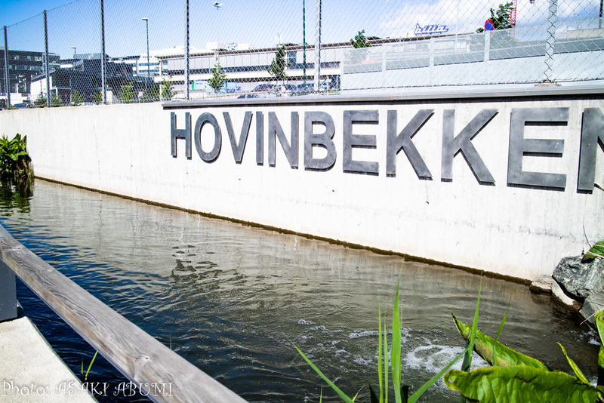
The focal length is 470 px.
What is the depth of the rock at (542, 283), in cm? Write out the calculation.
Edges: (529, 285), (551, 285)
Actual size ≈ 22.6 cm
Apparent size = 551 - 529 = 22 px
Depth = focal length * actual size / apparent size = 470 * 22.6 / 22 = 482.8 cm
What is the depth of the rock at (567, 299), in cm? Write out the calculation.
Edges: (551, 285), (579, 309)
Actual size ≈ 35.4 cm
Apparent size = sqrt((579 - 551)^2 + (309 - 285)^2) = 37 px
Depth = focal length * actual size / apparent size = 470 * 35.4 / 37 = 449.7 cm
